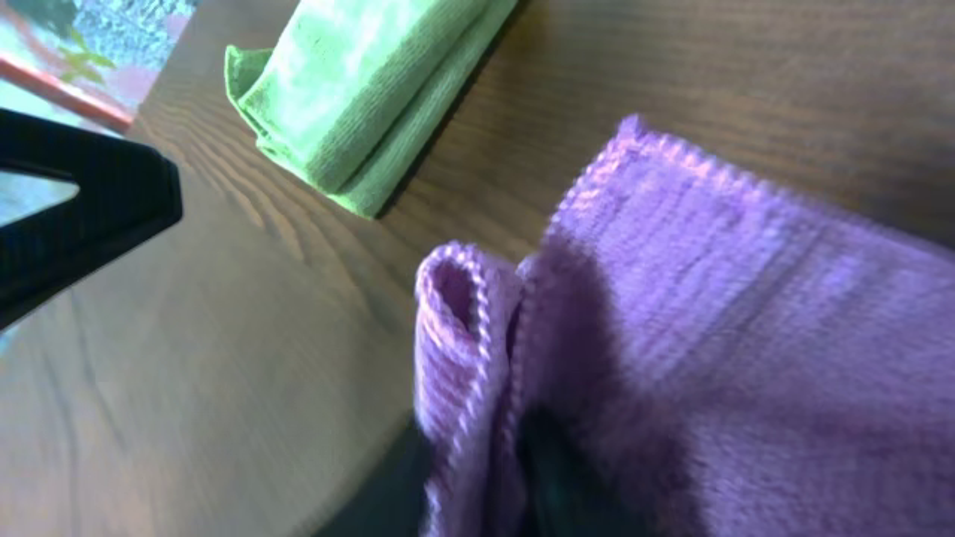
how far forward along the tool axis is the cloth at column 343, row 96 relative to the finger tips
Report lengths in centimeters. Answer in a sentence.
To be level with the cloth at column 343, row 96, the gripper must still advance 18.2 centimeters.

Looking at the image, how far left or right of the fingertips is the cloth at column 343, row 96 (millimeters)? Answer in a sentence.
Measured left/right from the fingertips, the cloth at column 343, row 96 sits 66 millimeters to the left.

